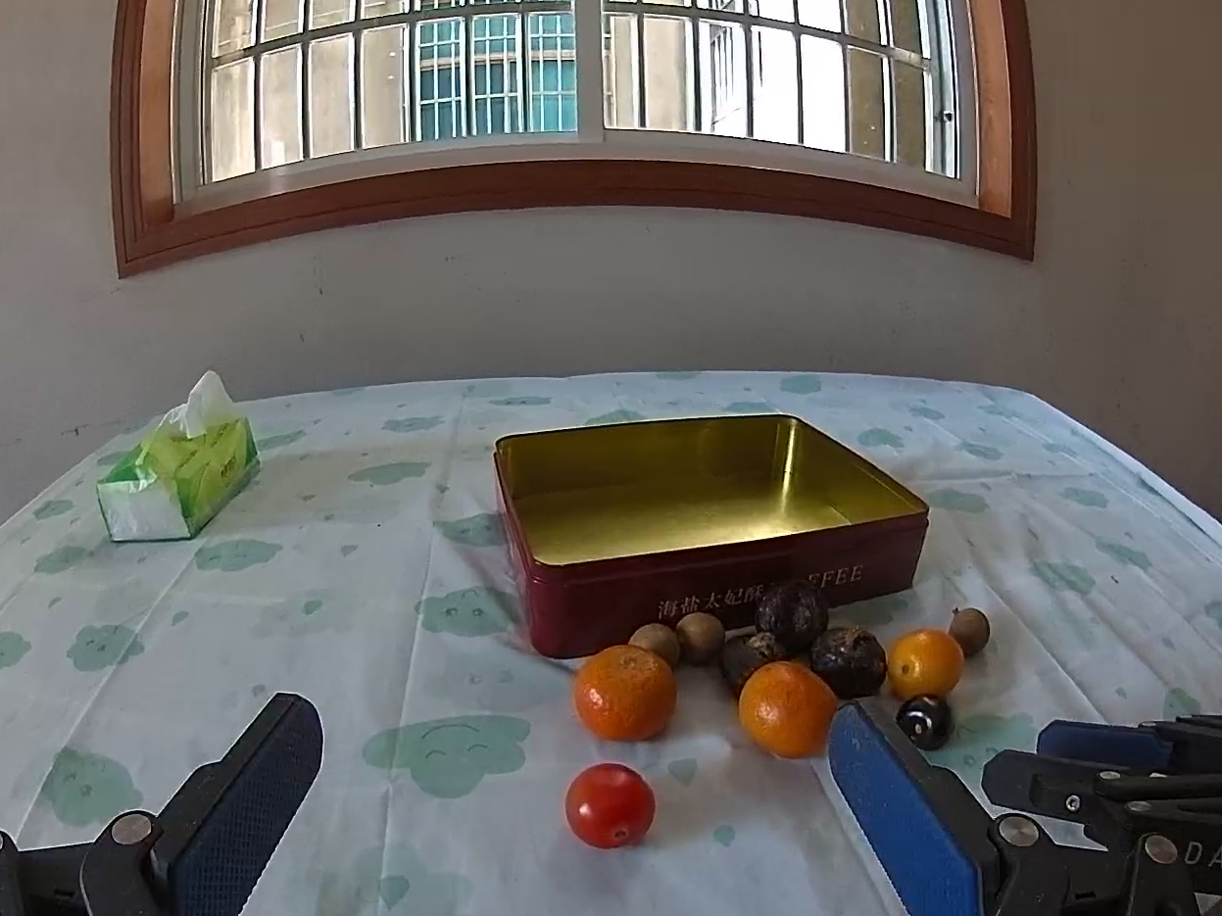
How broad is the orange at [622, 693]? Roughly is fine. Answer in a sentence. The width of the orange at [622, 693] is 41 mm.
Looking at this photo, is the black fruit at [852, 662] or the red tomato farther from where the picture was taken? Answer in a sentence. In this photo, of the black fruit at [852, 662] and the red tomato, the more distant one is the black fruit.
